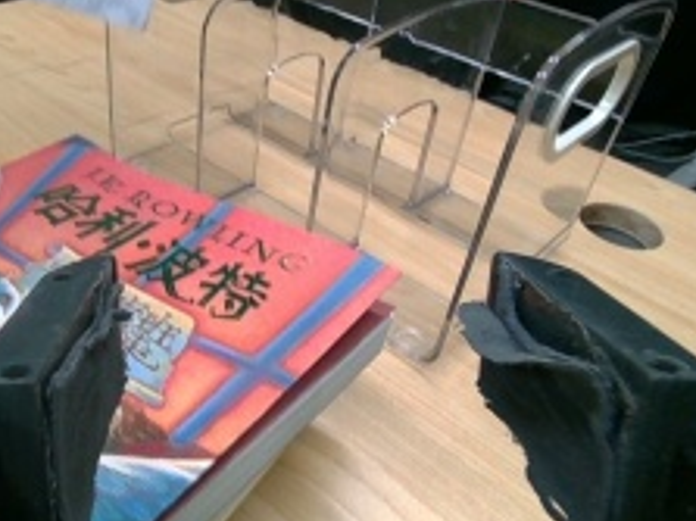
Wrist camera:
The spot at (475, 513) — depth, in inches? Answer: Roughly 10.4 inches.
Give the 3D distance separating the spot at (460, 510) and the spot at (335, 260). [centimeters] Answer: Roughly 11.1 centimeters.
